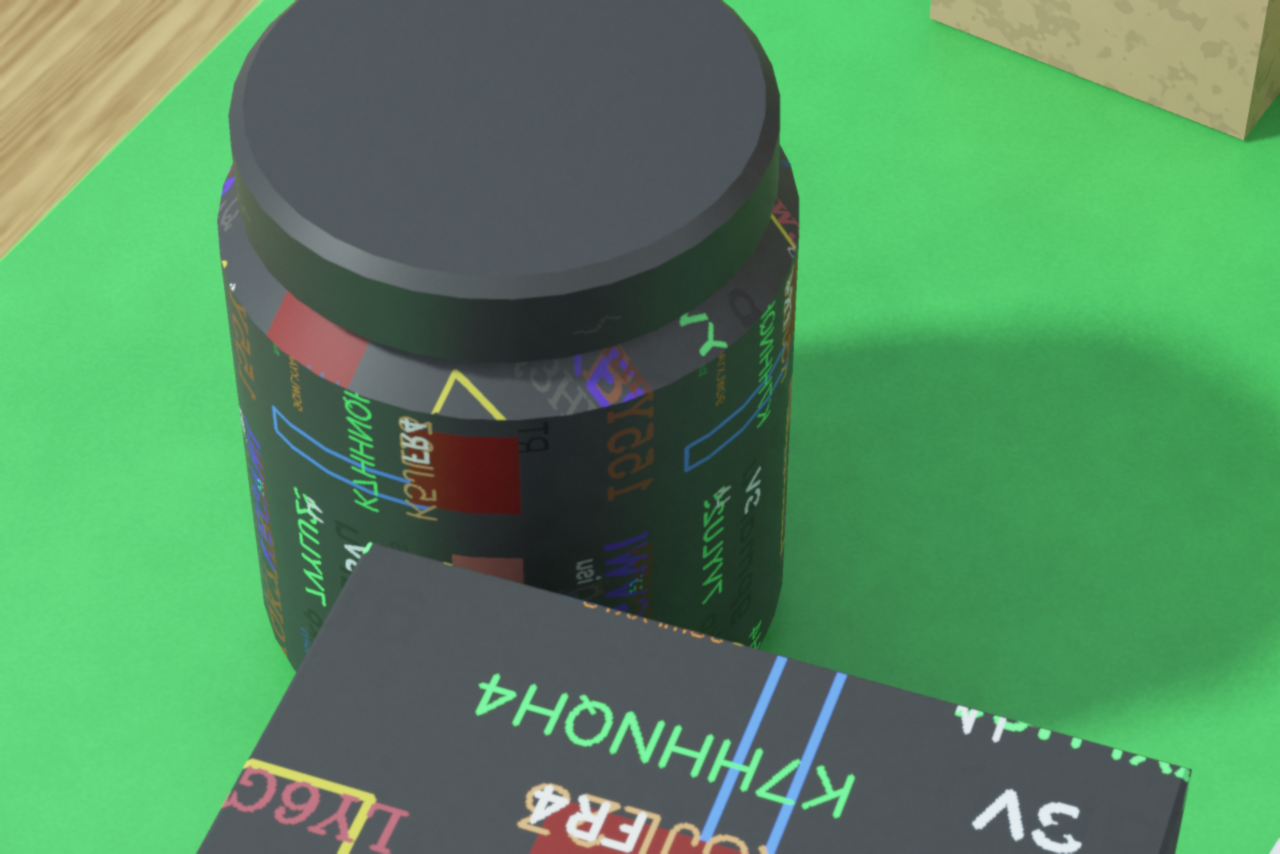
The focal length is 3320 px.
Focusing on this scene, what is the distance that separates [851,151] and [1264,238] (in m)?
0.070

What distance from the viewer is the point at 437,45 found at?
43.1 centimetres

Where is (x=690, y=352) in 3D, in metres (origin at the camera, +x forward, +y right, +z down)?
(0.418, 0.006, -0.009)

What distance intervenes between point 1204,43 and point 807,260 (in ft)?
0.252

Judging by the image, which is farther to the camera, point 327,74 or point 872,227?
point 872,227

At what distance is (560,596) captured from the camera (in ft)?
1.337

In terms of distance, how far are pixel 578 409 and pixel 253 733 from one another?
0.298ft

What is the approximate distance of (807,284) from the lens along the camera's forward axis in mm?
539

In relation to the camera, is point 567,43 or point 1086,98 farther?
point 1086,98

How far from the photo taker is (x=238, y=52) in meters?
0.578

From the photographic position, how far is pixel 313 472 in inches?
17.08

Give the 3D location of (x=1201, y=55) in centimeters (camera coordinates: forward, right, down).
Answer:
(55.5, 9.4, -6.2)

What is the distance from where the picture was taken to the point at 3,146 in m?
1.747

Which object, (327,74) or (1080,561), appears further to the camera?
(1080,561)

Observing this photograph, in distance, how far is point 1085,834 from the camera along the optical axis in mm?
383

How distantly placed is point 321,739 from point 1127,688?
0.460ft

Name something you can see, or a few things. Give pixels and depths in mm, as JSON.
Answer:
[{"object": "jar", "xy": [515, 302], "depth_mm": 402}]

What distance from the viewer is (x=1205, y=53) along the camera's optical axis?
21.81 inches
